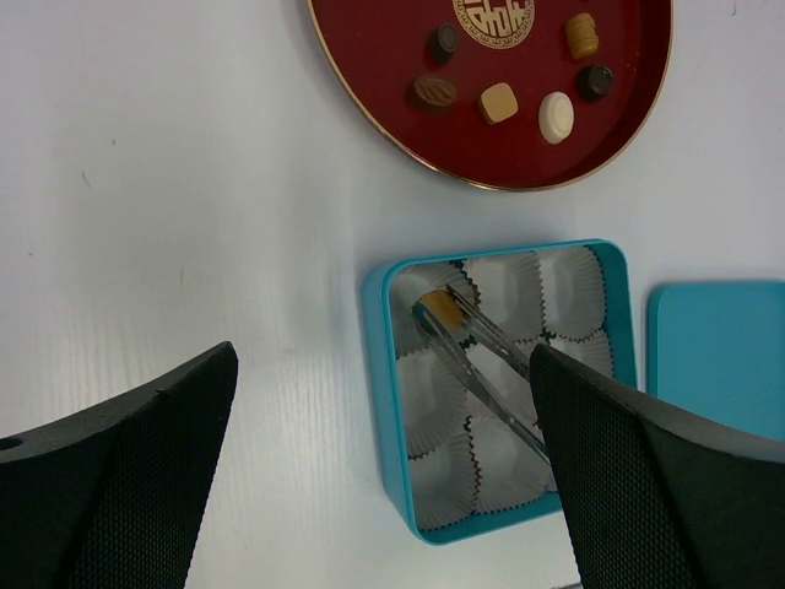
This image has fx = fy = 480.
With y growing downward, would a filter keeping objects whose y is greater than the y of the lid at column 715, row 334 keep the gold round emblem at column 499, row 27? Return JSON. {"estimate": "no"}
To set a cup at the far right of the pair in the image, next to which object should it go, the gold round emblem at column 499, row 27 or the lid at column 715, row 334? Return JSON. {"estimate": "the lid"}
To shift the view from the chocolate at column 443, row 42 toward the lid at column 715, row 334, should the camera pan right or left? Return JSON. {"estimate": "right"}
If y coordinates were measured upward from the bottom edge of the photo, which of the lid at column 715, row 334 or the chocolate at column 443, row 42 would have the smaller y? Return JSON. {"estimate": "the lid"}
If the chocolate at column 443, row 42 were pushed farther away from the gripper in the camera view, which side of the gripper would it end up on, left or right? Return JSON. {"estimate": "right"}
